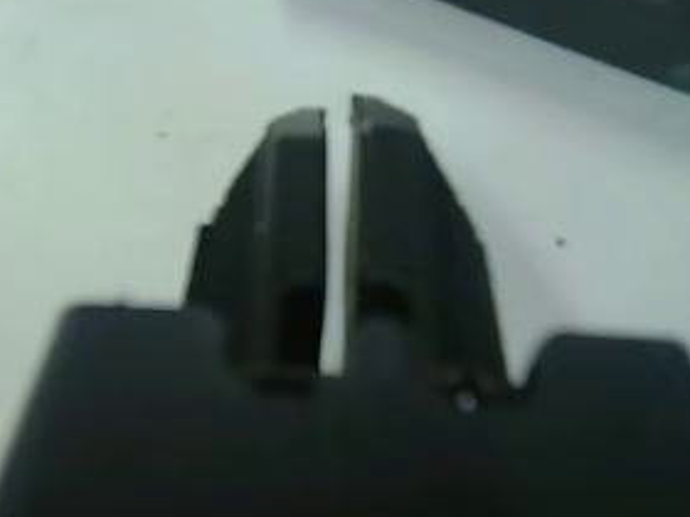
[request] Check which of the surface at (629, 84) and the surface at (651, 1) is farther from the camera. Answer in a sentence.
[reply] I think the surface at (629, 84).
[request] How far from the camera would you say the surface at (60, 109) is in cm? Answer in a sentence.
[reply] The surface at (60, 109) sits about 14 cm away.
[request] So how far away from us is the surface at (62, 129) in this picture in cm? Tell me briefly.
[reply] 14 cm from the camera.
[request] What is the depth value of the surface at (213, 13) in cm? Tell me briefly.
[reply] Estimated at 14 cm.
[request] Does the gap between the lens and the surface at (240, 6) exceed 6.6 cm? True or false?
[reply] True.
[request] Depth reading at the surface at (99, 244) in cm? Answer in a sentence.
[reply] I'd say 14 cm.
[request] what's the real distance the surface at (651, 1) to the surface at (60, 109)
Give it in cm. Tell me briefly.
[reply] Somewhere around 11 cm.
